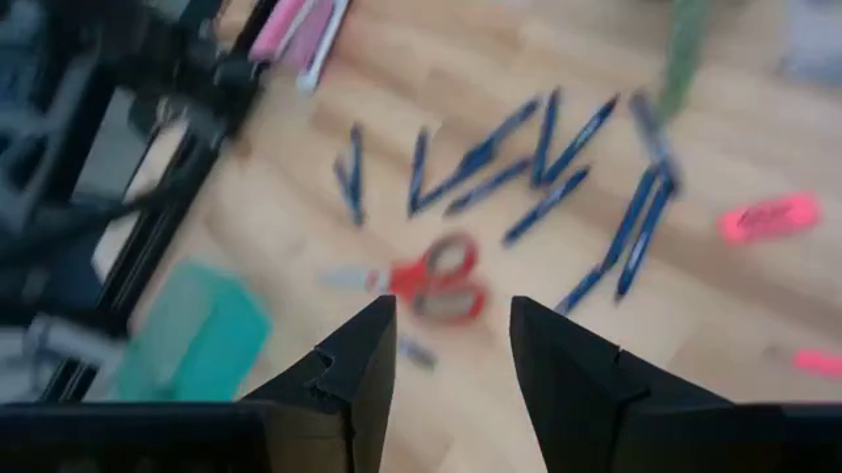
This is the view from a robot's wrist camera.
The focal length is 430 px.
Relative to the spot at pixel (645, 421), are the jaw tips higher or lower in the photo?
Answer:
Higher
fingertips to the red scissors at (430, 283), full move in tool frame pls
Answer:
Right: 0.2 cm / down: 11.3 cm / forward: 24.4 cm
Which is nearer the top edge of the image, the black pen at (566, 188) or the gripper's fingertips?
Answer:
The black pen at (566, 188)
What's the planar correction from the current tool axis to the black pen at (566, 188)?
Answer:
Right: 10.7 cm / down: 2.4 cm
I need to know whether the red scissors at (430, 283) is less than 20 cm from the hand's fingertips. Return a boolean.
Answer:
False
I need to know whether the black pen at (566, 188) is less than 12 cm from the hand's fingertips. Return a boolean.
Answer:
False
